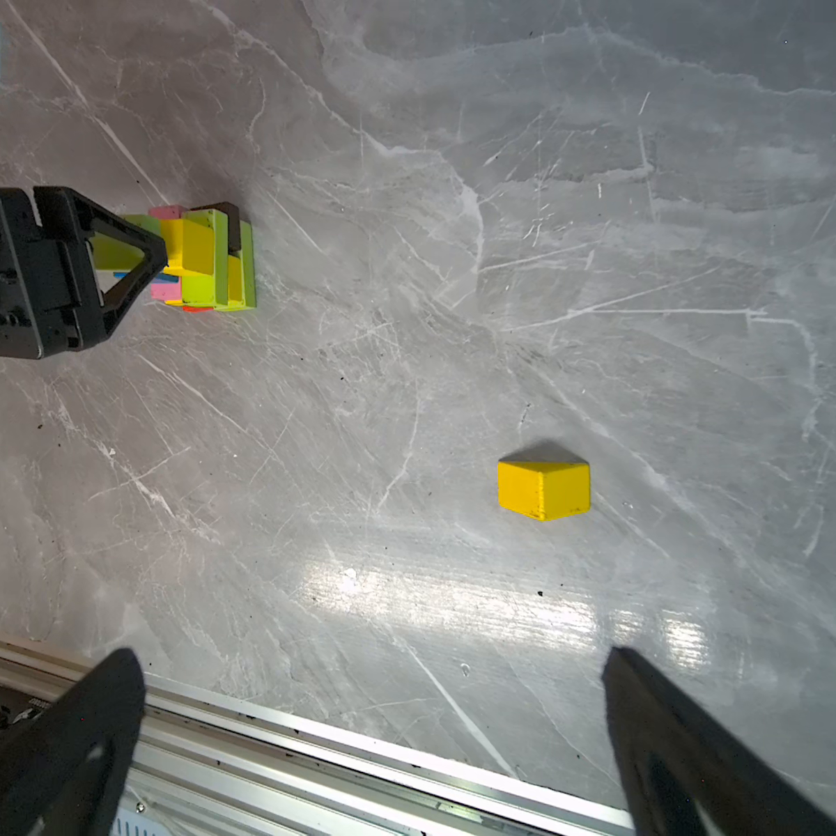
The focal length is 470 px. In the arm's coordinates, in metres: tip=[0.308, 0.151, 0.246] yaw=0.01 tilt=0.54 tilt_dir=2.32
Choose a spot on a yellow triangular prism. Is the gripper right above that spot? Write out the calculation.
Yellow triangular prism: pixel (542, 488)
Spot straight below the gripper: (498, 459)
Gap right in the picture ≈ 0.029 m
Gap up in the picture ≈ -0.010 m
Picture right, in the arm's axes = (cos(yaw), sin(yaw)) = (cos(0.01), sin(0.01)) = (1.000, 0.010)
Picture up, in the arm's axes = (-sin(yaw), cos(yaw)) = (-0.010, 1.000)
Move = gap right × picture right + gap up × picture up = 0.029 × (1.000, 0.010) + (-0.010) × (-0.010, 1.000) = (0.029, -0.010) m
Goal = tip + move = (0.308, 0.151) + (0.029, -0.010) = (0.337, 0.141) m
Distance to move = √(0.029² + (-0.010)²) = 0.031 m
Lined up (within 0.02 m)? 0.031 ≥ 0.02, so no
